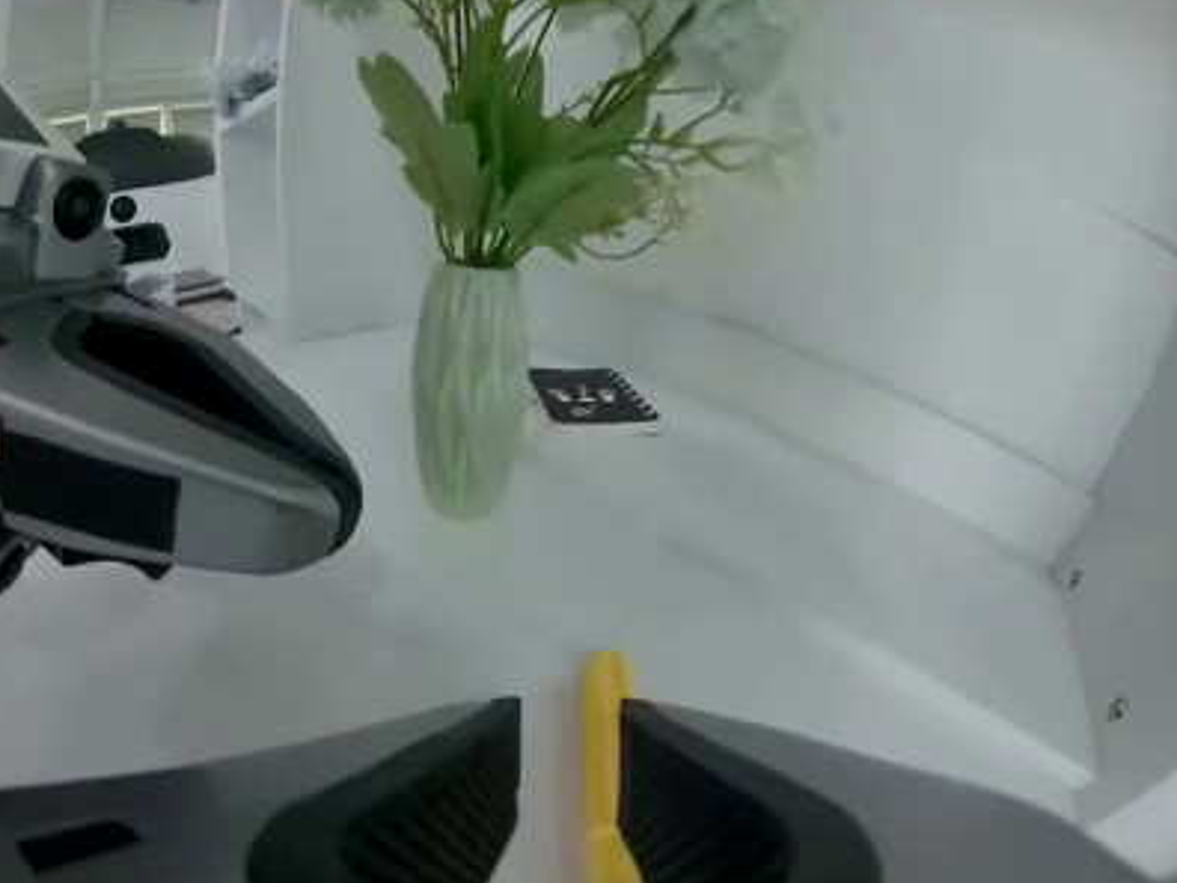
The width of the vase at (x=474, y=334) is 0.049 m.
